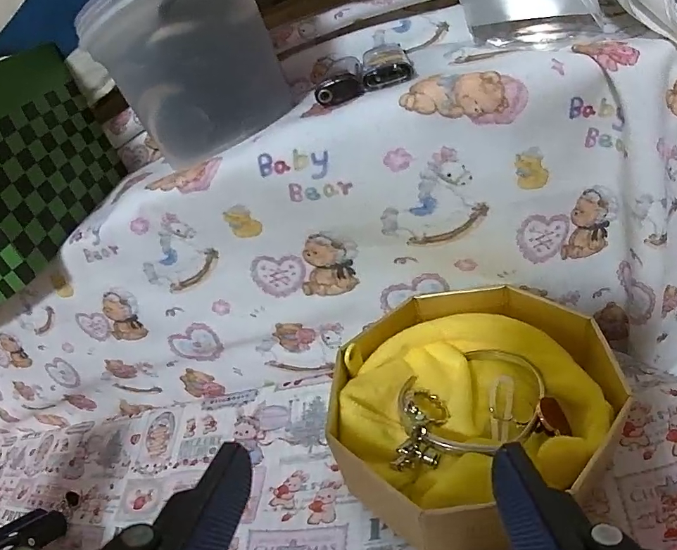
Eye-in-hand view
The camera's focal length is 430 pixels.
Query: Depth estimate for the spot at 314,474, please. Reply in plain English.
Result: The spot at 314,474 has a depth from the camera of 19.9 cm.
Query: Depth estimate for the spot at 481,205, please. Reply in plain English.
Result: The spot at 481,205 has a depth from the camera of 17.3 cm.
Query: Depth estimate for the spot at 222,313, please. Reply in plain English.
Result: The spot at 222,313 has a depth from the camera of 23.2 cm.
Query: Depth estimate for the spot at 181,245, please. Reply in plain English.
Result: The spot at 181,245 has a depth from the camera of 21.0 cm.
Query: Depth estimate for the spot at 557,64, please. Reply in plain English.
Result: The spot at 557,64 has a depth from the camera of 14.0 cm.
